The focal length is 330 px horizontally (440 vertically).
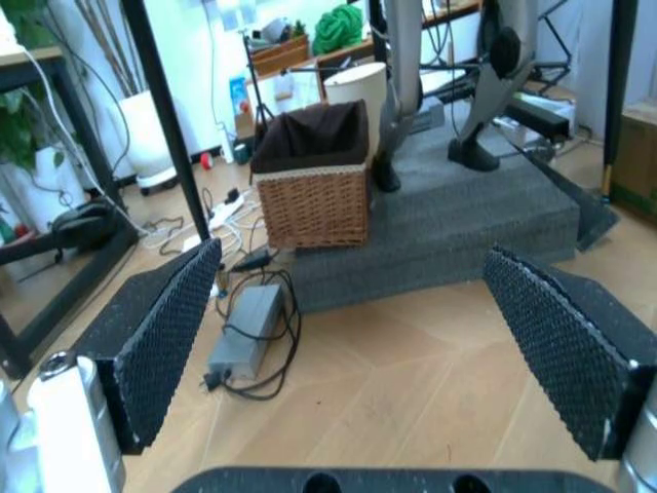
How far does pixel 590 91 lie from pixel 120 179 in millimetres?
3025

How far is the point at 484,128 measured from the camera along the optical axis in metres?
1.06

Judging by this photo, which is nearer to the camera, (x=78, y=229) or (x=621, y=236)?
(x=621, y=236)

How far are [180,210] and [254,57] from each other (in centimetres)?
86.8

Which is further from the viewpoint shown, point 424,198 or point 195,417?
point 424,198

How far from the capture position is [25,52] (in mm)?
1315

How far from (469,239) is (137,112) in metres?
2.10

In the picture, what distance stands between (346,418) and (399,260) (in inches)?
13.78

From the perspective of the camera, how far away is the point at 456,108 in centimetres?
160.0

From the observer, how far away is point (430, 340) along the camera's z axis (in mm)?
801

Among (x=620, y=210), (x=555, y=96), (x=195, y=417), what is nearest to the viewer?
(x=195, y=417)

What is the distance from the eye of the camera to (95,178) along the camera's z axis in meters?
1.64

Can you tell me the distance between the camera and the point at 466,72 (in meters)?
1.93

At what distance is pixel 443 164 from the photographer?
118.5 centimetres

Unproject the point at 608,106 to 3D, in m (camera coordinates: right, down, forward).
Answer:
(0.751, -0.282, 0.889)

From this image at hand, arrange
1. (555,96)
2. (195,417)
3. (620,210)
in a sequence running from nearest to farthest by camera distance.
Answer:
1. (195,417)
2. (620,210)
3. (555,96)

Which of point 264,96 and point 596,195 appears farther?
point 264,96

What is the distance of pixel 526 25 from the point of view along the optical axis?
33.11 inches

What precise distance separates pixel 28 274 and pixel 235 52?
1.60 m

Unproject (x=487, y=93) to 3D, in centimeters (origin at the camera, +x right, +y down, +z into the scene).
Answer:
(47.4, -34.0, 98.6)

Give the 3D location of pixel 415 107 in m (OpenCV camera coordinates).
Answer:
(0.245, -0.291, 0.926)

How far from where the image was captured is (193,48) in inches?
92.85

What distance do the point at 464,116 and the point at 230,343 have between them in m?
1.23
